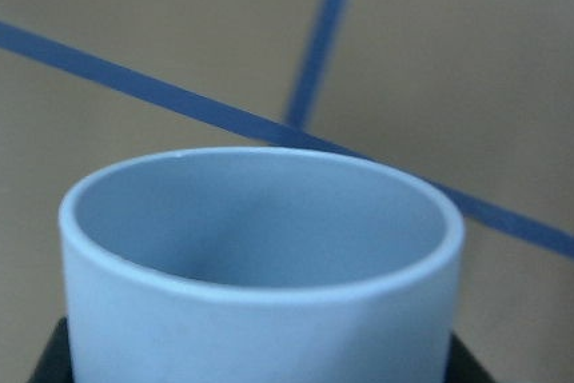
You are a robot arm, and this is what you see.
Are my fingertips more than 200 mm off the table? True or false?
false
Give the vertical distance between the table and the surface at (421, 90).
0 mm
